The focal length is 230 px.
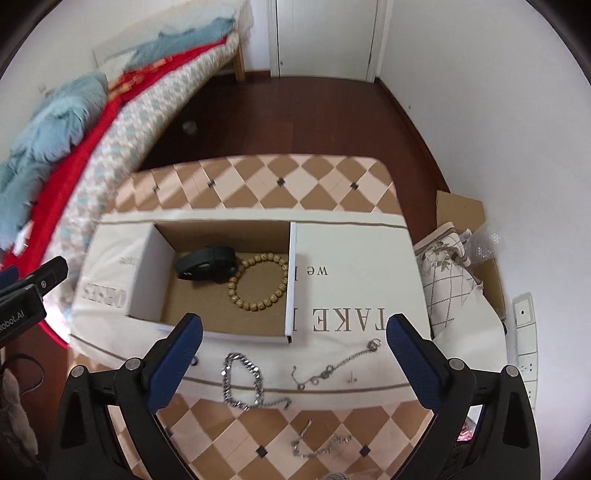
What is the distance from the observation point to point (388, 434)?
19.0 cm

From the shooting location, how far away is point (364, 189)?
1.160ft

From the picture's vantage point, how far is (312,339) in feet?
0.821

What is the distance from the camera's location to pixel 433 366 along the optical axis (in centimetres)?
6.3

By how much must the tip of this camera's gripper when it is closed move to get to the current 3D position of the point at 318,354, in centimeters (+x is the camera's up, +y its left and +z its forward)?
(-8.2, -2.7, 11.3)

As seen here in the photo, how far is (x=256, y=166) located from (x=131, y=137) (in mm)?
462

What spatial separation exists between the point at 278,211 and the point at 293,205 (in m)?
0.025

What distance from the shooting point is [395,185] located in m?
0.974

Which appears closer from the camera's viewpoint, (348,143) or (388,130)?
(348,143)

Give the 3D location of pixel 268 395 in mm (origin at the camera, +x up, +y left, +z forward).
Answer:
(-163, 29, 220)

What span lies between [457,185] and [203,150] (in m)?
1.285

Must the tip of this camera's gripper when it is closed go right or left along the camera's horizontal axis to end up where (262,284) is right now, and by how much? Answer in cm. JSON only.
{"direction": "left", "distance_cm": 4.0}

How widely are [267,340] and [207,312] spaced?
9.9 cm

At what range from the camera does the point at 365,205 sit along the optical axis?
338 mm

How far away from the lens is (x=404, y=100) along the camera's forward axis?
3.829 feet

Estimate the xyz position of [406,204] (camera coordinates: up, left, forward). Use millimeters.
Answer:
(212, -506, 925)

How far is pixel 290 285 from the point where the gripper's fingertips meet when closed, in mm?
78

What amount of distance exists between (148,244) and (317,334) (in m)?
0.229

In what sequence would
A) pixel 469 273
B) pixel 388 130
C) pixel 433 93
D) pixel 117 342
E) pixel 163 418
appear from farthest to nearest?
pixel 388 130 > pixel 433 93 > pixel 469 273 > pixel 117 342 > pixel 163 418

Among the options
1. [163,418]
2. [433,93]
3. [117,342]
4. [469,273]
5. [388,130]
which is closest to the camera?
[163,418]

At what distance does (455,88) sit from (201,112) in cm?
157.6

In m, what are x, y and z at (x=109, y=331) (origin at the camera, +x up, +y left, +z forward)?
(-0.120, 0.278, 0.243)

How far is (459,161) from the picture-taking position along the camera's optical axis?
747 mm

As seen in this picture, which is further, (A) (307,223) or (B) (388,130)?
(B) (388,130)

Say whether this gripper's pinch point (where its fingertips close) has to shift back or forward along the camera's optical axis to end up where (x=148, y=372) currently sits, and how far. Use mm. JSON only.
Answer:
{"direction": "back", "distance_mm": 70}

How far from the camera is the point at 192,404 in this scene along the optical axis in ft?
0.688

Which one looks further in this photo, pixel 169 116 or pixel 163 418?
pixel 169 116
